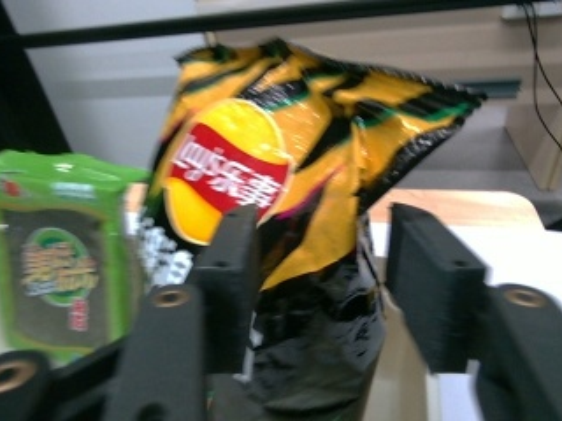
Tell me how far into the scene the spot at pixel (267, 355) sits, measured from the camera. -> approx. 11.9 centimeters
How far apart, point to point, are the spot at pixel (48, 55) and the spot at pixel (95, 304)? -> approx. 154.1 centimeters
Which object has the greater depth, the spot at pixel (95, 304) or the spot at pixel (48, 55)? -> the spot at pixel (48, 55)
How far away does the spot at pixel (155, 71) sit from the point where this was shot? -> approx. 138.2 centimeters
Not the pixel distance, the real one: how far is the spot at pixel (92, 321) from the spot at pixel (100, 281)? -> approx. 2.8 centimeters
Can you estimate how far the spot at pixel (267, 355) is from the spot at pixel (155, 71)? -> approx. 144.7 centimeters
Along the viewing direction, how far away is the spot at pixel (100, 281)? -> approx. 22.7 centimeters
